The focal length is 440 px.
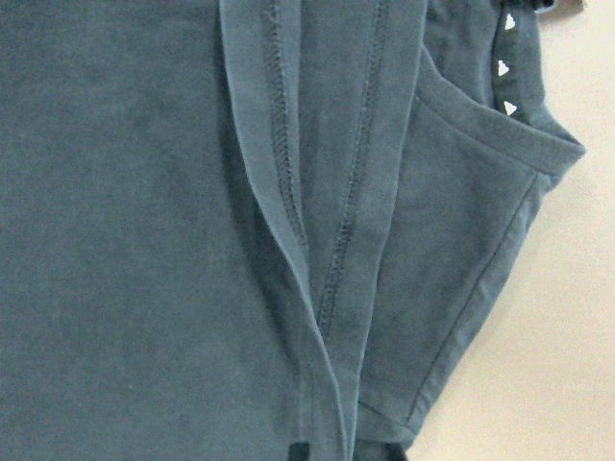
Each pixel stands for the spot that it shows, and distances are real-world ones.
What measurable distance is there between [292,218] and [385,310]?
0.058m

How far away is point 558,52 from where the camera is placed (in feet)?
0.698

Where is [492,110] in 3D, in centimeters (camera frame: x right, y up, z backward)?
(8.1, 5.2, -19.6)

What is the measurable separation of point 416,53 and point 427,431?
16.9cm

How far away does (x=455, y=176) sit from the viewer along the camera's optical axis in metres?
0.199

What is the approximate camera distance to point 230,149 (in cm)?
18.3

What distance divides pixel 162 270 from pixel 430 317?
11.6 centimetres

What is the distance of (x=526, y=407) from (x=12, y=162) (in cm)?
24.4

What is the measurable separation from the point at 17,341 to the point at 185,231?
2.82 inches

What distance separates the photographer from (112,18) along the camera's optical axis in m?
0.173

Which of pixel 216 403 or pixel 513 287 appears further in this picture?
pixel 513 287

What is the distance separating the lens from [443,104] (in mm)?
197

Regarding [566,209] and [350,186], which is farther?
[566,209]

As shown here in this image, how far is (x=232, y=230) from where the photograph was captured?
0.603 feet

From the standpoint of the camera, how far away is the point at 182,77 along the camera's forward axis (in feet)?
0.591

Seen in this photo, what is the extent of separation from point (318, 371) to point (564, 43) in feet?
0.631

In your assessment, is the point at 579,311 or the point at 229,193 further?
the point at 579,311

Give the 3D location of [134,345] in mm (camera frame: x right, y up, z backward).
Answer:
(-68, -45, -172)

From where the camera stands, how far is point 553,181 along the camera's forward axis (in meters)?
0.200

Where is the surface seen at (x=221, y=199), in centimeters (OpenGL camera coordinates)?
(-3.6, 1.2, -18.3)

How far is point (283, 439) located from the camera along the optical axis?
7.12 inches
